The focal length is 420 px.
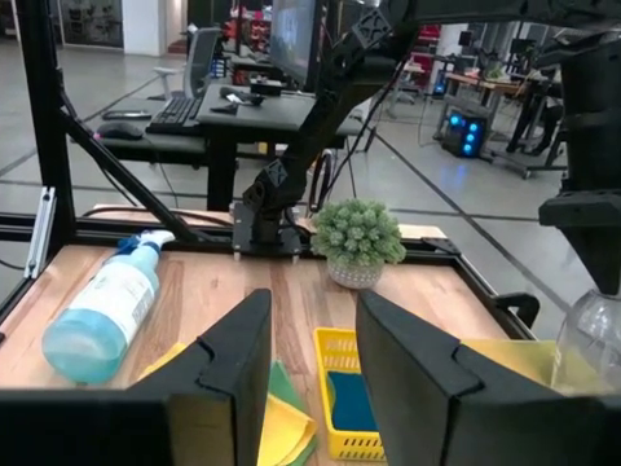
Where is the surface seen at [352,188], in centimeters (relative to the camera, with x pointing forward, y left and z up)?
(343.0, -32.8, 35.7)

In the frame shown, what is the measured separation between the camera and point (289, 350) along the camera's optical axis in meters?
0.564

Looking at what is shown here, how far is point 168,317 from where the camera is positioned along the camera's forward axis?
58.5 centimetres

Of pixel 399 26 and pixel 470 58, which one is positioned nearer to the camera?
pixel 399 26

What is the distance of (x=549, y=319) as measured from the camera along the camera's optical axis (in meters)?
2.326

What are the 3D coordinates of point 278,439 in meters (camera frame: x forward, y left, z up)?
(0.424, 0.033, -0.209)

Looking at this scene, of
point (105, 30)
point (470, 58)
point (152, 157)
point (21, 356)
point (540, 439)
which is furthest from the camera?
point (105, 30)

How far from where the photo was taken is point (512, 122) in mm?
5594

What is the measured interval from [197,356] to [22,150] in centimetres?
417.5

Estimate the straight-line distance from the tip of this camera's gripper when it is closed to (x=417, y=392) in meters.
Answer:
0.042

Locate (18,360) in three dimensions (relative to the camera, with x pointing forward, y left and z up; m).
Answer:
(0.474, 0.348, -0.152)

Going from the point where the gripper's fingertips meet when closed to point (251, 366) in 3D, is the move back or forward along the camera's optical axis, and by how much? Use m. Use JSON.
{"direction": "back", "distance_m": 0.038}

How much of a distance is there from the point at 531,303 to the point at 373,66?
0.459m

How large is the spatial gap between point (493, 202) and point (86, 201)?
3280 millimetres

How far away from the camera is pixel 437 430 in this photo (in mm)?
65

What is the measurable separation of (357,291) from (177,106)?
1.006 metres

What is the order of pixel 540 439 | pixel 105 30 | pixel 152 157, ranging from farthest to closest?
pixel 105 30 → pixel 152 157 → pixel 540 439

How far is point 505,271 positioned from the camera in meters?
2.734

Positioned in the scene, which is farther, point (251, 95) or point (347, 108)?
point (251, 95)

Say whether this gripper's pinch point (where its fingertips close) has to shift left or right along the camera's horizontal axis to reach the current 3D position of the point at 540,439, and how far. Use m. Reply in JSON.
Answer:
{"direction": "right", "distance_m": 0.022}

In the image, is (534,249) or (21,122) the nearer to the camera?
(534,249)

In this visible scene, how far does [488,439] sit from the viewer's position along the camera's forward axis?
0.173 ft

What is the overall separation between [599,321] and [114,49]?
7.307 meters

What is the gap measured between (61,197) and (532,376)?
753mm

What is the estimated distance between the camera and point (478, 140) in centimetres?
499.9

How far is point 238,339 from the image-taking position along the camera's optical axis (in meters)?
0.075

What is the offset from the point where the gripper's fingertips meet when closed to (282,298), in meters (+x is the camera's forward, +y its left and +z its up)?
(0.560, 0.047, -0.084)
